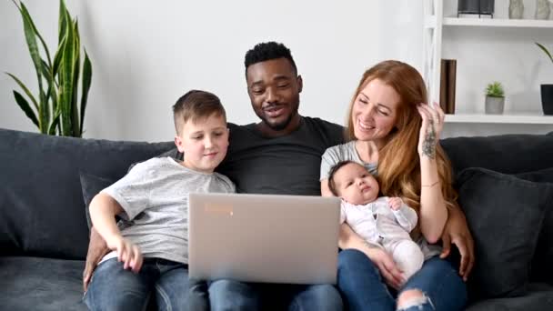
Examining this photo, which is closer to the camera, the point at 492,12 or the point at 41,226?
the point at 41,226

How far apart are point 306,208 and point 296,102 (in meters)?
0.79

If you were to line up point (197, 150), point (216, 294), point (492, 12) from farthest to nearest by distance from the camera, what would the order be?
1. point (492, 12)
2. point (197, 150)
3. point (216, 294)

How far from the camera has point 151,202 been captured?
2232mm

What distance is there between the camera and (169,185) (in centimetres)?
228

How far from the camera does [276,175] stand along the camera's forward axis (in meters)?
2.42

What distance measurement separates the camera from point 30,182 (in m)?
2.48

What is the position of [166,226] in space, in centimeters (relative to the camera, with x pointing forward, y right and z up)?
(220, -31, -20)

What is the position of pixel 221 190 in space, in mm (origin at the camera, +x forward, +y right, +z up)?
(2334, -167, -106)

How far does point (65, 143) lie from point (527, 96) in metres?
2.27

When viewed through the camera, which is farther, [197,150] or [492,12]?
[492,12]

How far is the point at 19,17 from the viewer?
149 inches

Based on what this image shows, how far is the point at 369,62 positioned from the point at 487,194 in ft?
5.25

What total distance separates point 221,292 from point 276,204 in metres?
0.28

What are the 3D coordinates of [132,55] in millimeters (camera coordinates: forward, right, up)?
(3746, -700, 488)

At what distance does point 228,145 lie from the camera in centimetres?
248

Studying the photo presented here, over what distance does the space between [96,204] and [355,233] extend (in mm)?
727

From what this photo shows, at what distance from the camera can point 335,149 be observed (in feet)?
7.84

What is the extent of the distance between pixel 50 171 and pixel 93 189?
19 centimetres

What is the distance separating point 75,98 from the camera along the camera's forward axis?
3.57 m

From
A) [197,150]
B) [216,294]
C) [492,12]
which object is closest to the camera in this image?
[216,294]

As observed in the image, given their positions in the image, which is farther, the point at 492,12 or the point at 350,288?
the point at 492,12

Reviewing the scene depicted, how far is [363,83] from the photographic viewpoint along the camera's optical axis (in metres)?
2.38
